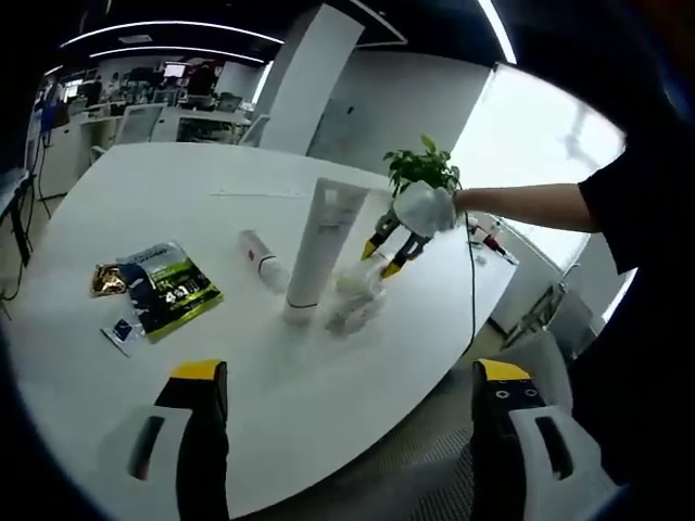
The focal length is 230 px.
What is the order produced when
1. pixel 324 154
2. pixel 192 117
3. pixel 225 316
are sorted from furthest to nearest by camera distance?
pixel 324 154 → pixel 192 117 → pixel 225 316

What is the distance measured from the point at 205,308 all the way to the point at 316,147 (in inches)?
158.55

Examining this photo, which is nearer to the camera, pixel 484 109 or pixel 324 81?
pixel 484 109

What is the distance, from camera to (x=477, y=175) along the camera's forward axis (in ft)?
6.898

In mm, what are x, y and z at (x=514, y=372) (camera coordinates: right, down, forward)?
(77, 54, 79)

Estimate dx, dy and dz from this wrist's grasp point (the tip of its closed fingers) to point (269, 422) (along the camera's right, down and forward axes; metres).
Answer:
(-0.077, 0.107, 0.046)

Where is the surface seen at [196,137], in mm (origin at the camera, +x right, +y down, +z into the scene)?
(-2319, -1825, 2466)

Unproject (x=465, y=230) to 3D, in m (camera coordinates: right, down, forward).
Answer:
(0.702, -0.181, 1.291)

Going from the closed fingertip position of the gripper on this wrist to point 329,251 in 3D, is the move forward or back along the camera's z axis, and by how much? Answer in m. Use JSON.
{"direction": "forward", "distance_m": 0.115}

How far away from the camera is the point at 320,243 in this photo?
0.746 feet

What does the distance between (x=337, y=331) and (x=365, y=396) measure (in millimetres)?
101

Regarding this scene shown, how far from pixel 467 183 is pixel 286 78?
248.0cm

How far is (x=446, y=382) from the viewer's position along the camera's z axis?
302 millimetres

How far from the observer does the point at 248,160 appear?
780 millimetres

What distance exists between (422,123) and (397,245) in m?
2.562

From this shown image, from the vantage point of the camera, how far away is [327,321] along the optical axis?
313mm

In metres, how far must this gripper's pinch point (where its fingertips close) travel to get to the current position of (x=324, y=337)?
0.176

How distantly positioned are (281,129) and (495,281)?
114.44 inches

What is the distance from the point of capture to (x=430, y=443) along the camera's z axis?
0.589ft

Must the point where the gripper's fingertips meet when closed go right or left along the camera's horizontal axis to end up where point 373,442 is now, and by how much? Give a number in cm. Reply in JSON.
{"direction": "right", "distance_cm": 2.5}

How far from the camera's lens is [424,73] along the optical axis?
2235 mm

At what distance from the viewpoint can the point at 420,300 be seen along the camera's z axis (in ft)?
1.497

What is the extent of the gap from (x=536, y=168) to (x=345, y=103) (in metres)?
3.000

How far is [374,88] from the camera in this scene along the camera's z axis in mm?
2782

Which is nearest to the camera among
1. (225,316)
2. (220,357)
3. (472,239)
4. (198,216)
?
(220,357)

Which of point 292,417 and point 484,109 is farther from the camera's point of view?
point 484,109

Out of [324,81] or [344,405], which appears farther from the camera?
[324,81]
